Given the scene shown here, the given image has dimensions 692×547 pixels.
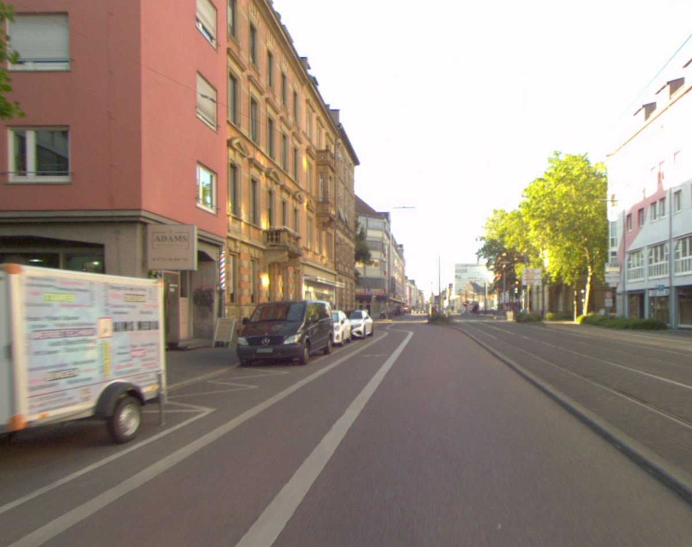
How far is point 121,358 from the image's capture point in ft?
23.0

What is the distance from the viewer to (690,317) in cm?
3757

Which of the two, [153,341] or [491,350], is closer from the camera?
[153,341]

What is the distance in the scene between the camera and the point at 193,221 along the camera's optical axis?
18135mm

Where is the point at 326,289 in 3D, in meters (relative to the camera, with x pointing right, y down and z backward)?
(-1.18, 1.31, -40.01)

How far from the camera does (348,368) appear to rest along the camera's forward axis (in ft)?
47.7

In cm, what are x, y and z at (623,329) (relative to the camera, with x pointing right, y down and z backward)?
(2133, 428, -3703)

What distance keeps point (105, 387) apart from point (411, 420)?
392cm

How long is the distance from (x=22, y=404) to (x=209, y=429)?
107 inches

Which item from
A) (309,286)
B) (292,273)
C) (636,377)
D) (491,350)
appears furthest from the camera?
(309,286)

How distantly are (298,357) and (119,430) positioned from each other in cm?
789

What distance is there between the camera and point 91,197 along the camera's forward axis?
1528 centimetres

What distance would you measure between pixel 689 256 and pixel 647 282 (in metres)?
6.52

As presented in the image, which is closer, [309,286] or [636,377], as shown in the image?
[636,377]

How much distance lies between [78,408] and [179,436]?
1611mm

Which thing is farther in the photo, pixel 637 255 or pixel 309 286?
pixel 637 255

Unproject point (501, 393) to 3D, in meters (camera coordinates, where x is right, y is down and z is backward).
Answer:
(3.51, 2.69, -11.12)

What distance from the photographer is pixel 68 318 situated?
20.4ft

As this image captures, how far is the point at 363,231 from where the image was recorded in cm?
7114

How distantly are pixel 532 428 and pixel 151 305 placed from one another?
588cm

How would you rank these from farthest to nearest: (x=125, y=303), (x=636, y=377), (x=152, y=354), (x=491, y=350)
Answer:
(x=491, y=350) > (x=636, y=377) > (x=152, y=354) > (x=125, y=303)

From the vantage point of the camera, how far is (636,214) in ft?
131

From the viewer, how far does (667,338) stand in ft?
108
